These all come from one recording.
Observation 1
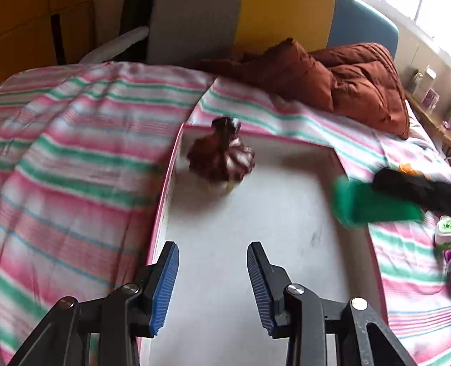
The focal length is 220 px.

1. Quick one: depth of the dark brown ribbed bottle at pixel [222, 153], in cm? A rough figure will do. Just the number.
19
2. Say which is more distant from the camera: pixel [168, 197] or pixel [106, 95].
pixel [106, 95]
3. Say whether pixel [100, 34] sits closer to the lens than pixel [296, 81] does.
No
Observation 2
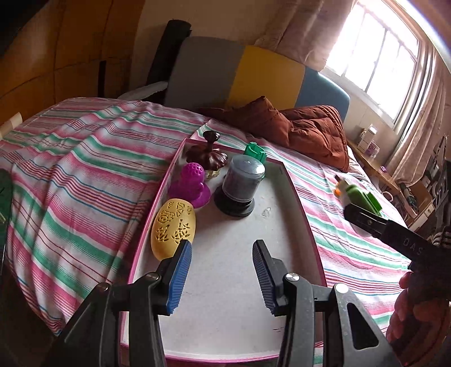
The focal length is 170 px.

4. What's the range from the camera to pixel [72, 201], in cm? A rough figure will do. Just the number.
17
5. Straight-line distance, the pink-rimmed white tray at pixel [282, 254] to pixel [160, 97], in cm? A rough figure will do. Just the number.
108
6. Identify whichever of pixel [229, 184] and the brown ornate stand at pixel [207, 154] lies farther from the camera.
brown ornate stand at pixel [207, 154]
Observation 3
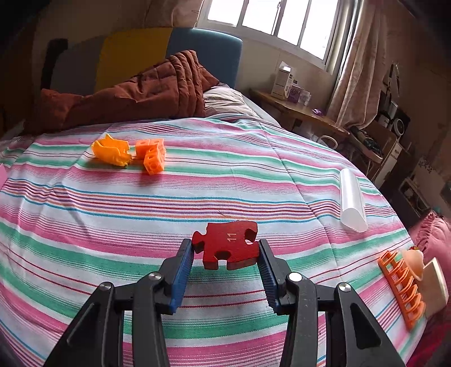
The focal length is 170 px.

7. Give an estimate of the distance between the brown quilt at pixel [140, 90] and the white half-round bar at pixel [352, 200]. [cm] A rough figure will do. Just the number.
46
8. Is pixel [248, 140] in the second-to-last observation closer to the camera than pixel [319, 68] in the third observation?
Yes
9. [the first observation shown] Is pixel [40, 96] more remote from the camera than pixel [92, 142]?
Yes
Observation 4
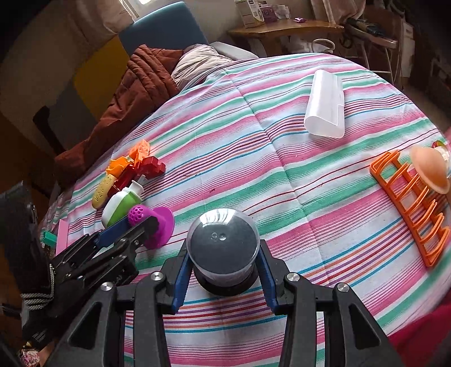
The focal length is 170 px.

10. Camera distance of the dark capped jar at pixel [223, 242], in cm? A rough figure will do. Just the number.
9
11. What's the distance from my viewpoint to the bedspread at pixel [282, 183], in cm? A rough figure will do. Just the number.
17
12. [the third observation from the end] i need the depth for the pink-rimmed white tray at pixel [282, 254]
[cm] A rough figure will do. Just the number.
20
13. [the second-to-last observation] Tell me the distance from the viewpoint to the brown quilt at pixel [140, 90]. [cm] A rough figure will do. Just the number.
30
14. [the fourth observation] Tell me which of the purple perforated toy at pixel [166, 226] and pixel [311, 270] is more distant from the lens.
purple perforated toy at pixel [166, 226]
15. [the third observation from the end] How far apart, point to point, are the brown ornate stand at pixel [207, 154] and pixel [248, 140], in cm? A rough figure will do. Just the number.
22
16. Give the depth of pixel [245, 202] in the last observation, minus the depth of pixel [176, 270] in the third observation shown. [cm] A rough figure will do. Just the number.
10
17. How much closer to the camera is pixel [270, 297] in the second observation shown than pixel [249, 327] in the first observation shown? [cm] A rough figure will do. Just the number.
7
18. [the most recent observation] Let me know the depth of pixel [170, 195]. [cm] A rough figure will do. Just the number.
22
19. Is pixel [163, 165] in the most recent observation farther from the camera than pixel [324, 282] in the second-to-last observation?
Yes
